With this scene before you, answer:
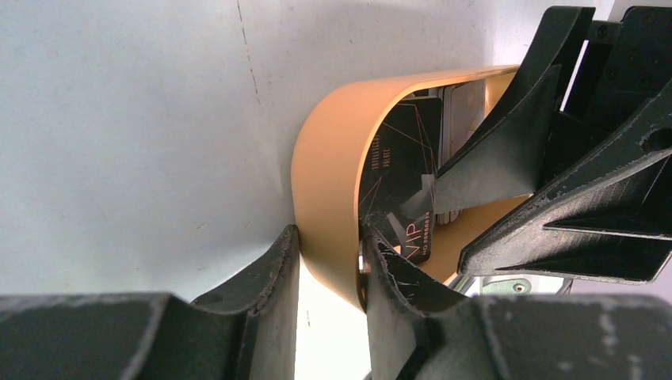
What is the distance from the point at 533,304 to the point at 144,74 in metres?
0.113

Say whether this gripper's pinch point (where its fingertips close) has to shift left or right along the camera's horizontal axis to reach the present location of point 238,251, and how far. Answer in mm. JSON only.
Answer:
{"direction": "left", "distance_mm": 38}

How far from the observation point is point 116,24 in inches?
3.71

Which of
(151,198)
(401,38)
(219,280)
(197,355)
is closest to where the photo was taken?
(197,355)

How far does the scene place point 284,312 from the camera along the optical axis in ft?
0.236

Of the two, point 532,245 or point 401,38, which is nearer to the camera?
point 532,245

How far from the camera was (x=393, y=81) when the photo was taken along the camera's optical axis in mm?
131

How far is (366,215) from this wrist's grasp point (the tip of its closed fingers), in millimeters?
17

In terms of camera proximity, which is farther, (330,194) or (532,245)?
(532,245)

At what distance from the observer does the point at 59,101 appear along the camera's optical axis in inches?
3.51

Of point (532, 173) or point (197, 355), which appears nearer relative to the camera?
point (197, 355)

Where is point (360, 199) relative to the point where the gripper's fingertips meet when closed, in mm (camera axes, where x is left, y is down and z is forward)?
(-11, -14, 0)

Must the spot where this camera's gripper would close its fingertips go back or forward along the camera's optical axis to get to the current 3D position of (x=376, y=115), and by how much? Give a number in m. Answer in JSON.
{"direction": "back", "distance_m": 0.035}

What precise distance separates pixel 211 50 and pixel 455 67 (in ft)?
0.533

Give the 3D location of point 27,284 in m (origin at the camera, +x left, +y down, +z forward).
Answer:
(0.085, 0.026, 0.093)

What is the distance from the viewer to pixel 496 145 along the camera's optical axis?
0.178m

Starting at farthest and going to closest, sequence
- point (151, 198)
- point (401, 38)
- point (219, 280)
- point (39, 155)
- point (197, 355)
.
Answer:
point (401, 38) > point (219, 280) > point (151, 198) > point (39, 155) > point (197, 355)

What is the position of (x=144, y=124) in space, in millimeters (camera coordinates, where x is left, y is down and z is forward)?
(59, -21, 104)

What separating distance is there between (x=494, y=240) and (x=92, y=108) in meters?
0.148

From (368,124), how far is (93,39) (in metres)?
0.082

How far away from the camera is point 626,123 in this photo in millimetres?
130

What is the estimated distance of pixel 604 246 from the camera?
0.154 m

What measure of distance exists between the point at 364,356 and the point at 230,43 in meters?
0.196

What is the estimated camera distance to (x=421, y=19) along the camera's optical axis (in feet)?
0.607

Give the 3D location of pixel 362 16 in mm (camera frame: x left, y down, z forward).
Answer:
(-11, -80, 155)

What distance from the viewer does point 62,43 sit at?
87 mm

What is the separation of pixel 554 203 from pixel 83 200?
0.538 ft
